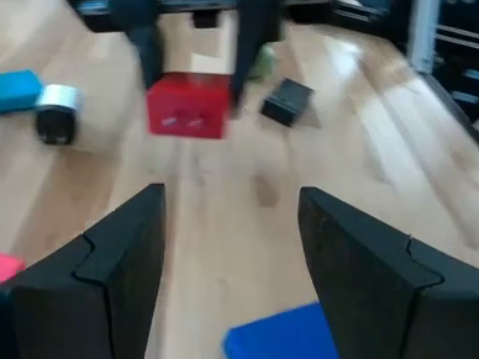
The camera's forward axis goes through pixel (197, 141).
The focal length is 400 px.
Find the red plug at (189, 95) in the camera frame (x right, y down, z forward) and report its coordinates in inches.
(-0.1, -0.9, 8.4)
